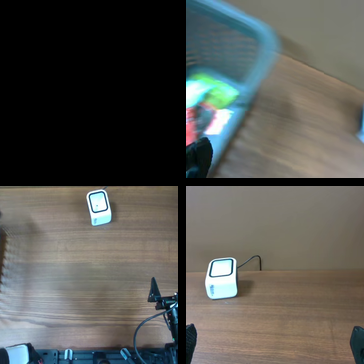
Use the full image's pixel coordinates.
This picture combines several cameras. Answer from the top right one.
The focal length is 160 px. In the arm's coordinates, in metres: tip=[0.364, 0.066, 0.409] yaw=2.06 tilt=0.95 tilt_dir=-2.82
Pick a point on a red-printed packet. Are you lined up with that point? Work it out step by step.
Red-printed packet: pixel (193, 121)
Where the gripper would land, going straight down: (258, 165)
Offset right in the picture ≈ -0.187 m
Offset up in the picture ≈ 0.102 m
Picture right, in the arm's axes = (cos(yaw), sin(yaw)) = (cos(2.06), sin(2.06)) = (-0.470, 0.883)
Picture up, in the arm's axes = (-sin(yaw), cos(yaw)) = (-0.883, -0.470)
Move = offset right · picture right + offset up · picture up = -0.187 · (-0.470, 0.883) + 0.102 · (-0.883, -0.470) = (-0.002, -0.213) m
Target = tip + move = (0.364, 0.066) + (-0.002, -0.213) = (0.362, -0.147) m
Distance to move = √((-0.002)² + (-0.213)²) = 0.213 m
Lined up (within 0.02 m)? 0.213 ≥ 0.02, so no
